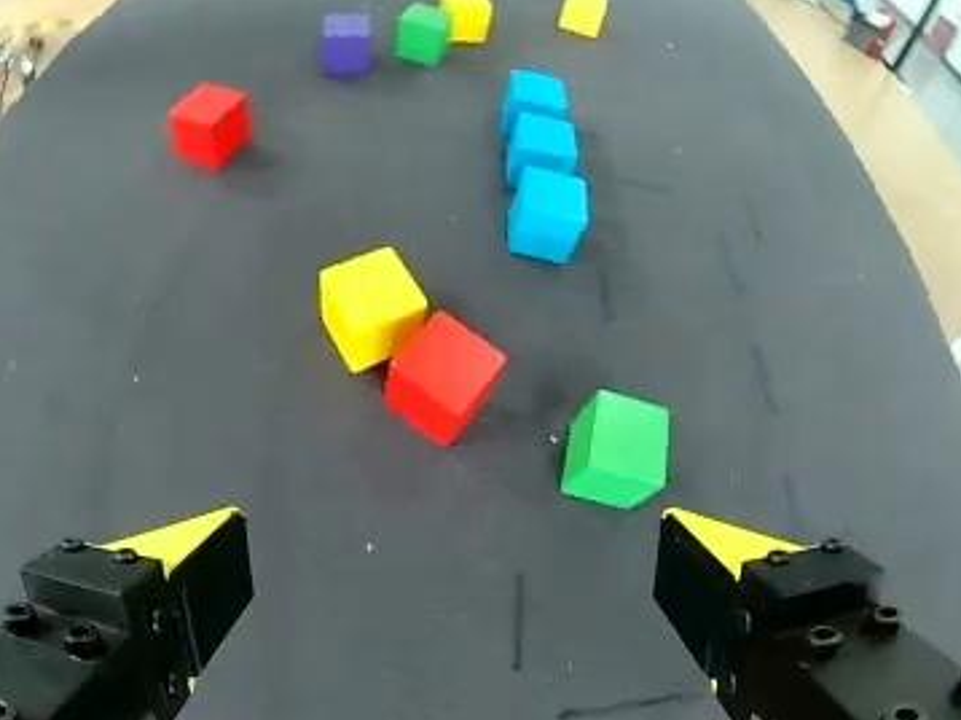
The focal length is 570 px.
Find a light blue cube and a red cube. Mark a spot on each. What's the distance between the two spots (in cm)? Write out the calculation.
Light blue cube: pixel (548, 210), depth ≈ 24.7 cm
Red cube: pixel (446, 366), depth ≈ 19.1 cm
Offset in the image plane ≈ 7.7 cm
Depth offset = 24.7 - 19.1 = 5.6 cm
Straight-line distance = √(offset in the image plane² + depth offset²) = √(7.7² + 5.6²) = 9.5 cm
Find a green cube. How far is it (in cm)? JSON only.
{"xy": [621, 433], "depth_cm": 18.9}
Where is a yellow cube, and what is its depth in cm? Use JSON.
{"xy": [369, 296], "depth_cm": 20.0}
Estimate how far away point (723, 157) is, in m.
0.360
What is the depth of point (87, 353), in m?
0.194
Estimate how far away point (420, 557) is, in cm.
18.1
